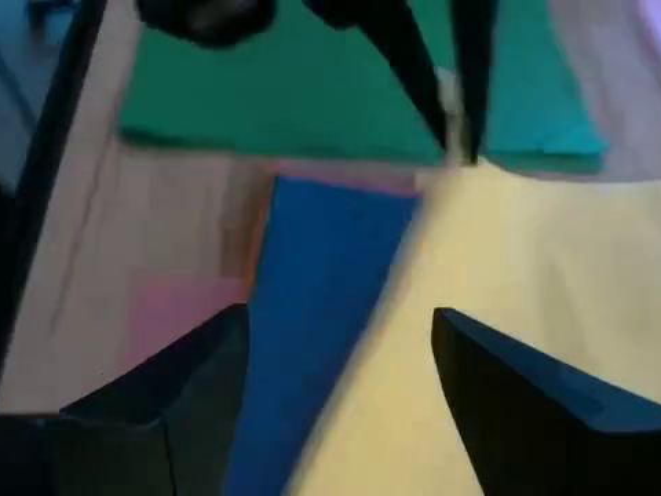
Input: I want to know how far pixel [346, 236] is from the camera.
Output: Around 9.8 inches.
Input: Tell me the distance between the camera and pixel [521, 378].
Output: Depth: 2.8 inches.
Input: What is the true 3D distance from pixel [521, 378] to pixel [503, 175]?
Output: Around 9.2 inches, point to point.
Input: Compare pixel [599, 25] with pixel [59, 112]: which one is closer to the camera?
Output: Pixel [59, 112] is closer.
Input: What's the distance to pixel [618, 302] from the camera position?
Output: It's roughly 9.9 inches from the lens.
Input: Calculate the distance from pixel [618, 302] to pixel [415, 262].
Output: Somewhere around 4.4 inches.
